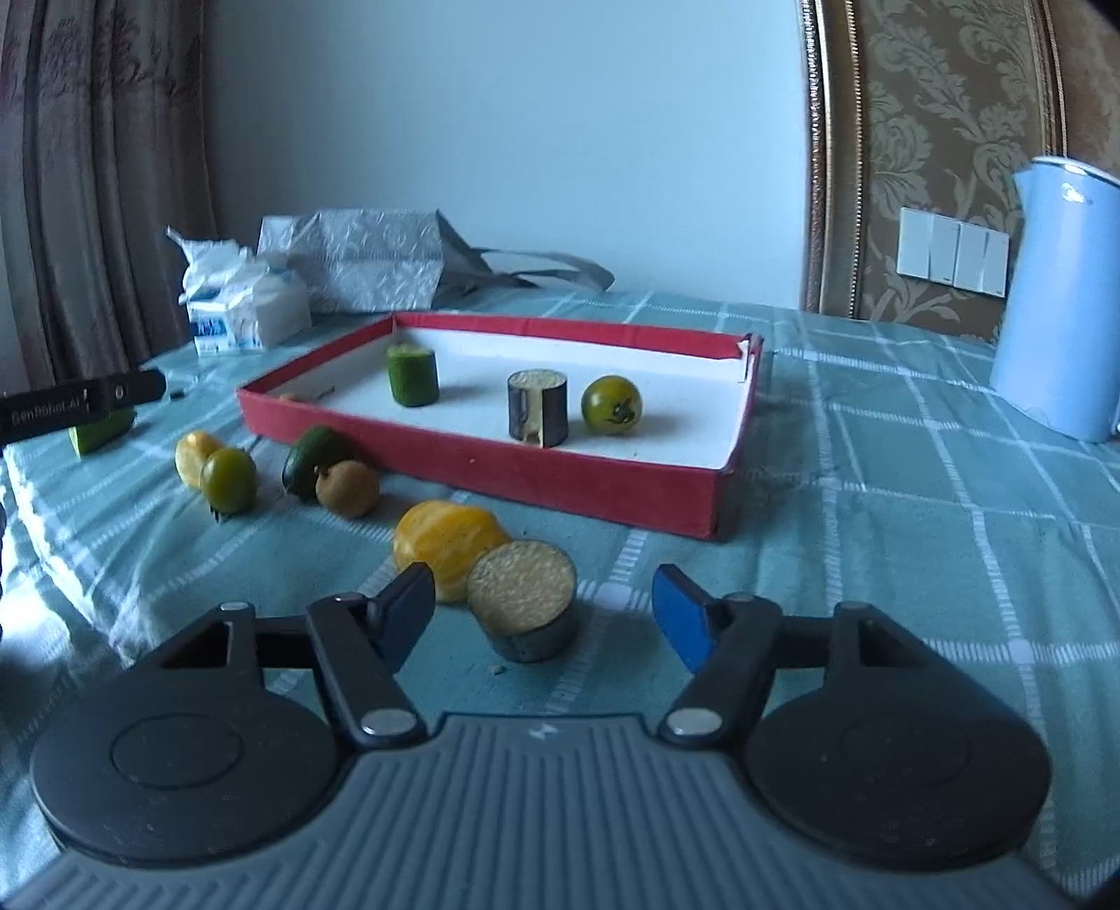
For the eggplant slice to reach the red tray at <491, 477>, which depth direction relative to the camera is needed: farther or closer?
farther
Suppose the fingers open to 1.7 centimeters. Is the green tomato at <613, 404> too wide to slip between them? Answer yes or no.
yes
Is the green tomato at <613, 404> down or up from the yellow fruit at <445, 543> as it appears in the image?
up
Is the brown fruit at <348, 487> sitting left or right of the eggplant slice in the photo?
left
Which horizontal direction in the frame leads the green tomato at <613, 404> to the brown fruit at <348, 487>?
left
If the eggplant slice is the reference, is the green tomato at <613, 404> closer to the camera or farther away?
farther
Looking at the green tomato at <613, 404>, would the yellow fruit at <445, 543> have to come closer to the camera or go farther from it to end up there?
farther
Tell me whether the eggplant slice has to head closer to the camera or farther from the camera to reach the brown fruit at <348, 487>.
farther
